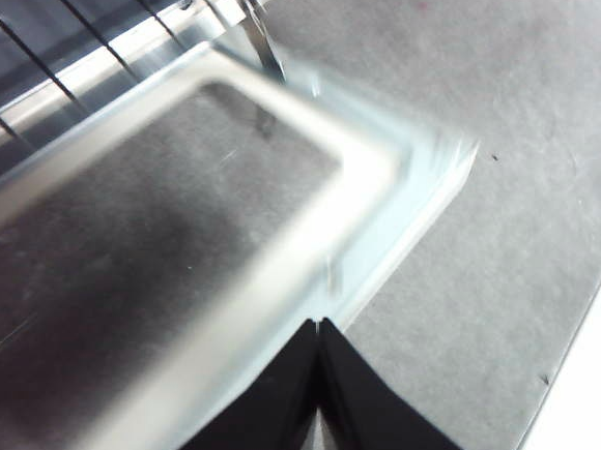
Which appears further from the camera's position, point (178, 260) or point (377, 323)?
point (377, 323)

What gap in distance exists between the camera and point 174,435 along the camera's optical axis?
0.242 metres

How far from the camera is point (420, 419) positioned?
0.074 m

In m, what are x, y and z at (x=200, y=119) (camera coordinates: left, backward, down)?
(0.061, -0.288, -0.064)

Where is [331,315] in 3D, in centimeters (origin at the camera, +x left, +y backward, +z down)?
(-1.9, -28.5, 5.5)

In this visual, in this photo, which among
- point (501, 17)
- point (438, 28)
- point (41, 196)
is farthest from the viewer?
point (501, 17)

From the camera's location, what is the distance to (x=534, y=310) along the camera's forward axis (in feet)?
1.102

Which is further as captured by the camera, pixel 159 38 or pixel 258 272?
pixel 258 272

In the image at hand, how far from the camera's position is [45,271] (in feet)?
0.791

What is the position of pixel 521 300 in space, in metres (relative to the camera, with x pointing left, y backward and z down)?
(-0.159, -0.335, 0.054)

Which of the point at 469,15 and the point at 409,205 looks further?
the point at 469,15

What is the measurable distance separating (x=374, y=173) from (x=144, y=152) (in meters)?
0.148

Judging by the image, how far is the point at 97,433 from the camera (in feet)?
0.759

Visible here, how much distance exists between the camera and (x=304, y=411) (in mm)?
94

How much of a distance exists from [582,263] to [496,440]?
0.157m

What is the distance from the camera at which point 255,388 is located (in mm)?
88

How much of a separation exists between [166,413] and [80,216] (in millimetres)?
111

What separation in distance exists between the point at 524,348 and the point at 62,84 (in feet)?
1.060

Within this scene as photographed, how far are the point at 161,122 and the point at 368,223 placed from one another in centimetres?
14.3

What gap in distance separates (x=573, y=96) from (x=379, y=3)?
19.7cm

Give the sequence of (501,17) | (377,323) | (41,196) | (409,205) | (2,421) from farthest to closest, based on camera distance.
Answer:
(501,17) > (409,205) > (377,323) > (41,196) > (2,421)

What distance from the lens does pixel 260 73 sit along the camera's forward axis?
1.018ft

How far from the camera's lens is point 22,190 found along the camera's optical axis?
0.811 feet
